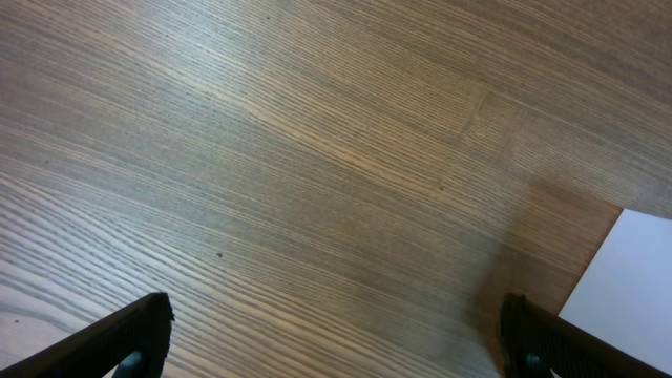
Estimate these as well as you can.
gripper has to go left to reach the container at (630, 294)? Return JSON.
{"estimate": false}
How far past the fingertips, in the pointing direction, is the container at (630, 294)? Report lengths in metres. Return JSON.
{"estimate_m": 0.15}
